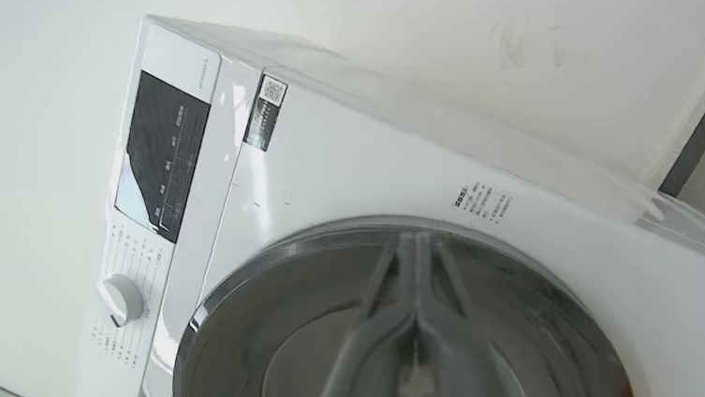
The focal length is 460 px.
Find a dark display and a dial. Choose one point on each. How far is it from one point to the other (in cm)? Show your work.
Dark display: pixel (165, 158), depth ≈ 45.9 cm
Dial: pixel (121, 301), depth ≈ 50.6 cm
Gap across the image ≈ 16.7 cm
Depth gap = 50.6 - 45.9 = 4.7 cm
Straight-line distance = sqrt(gap across the image^2 + depth gap^2) = sqrt(16.7^2 + 4.7^2) = 17.3 cm
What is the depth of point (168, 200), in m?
0.472
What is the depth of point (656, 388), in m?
0.484
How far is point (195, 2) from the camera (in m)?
1.004
